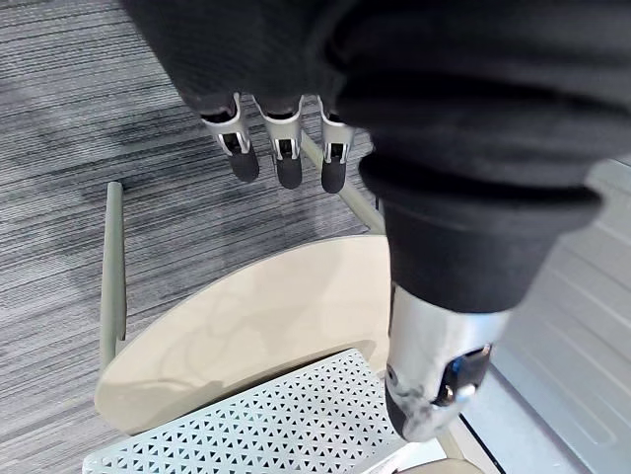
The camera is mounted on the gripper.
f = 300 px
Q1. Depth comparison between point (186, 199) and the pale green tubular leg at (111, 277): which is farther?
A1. point (186, 199)

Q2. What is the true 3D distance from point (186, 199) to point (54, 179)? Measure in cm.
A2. 20.2

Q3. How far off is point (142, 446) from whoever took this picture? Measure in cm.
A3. 29.2

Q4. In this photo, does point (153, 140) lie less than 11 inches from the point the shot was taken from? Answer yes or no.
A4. No

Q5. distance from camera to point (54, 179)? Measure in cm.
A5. 49.2

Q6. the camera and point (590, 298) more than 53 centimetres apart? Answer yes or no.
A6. No

